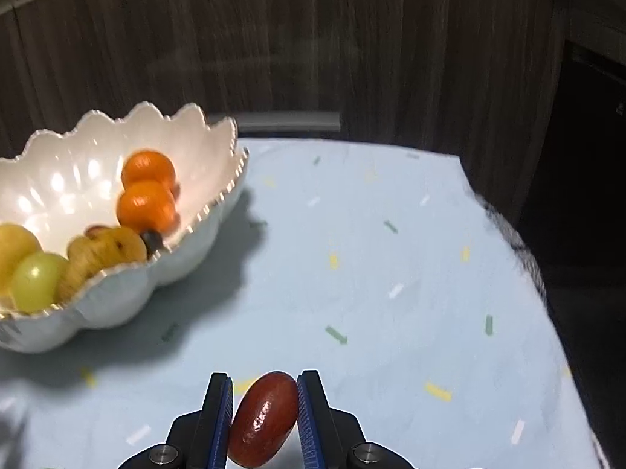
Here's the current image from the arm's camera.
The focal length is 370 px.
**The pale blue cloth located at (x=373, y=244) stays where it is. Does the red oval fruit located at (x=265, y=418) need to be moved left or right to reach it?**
right

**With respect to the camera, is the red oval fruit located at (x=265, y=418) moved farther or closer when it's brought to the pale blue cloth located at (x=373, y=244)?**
farther

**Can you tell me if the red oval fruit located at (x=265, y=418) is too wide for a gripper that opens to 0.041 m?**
no

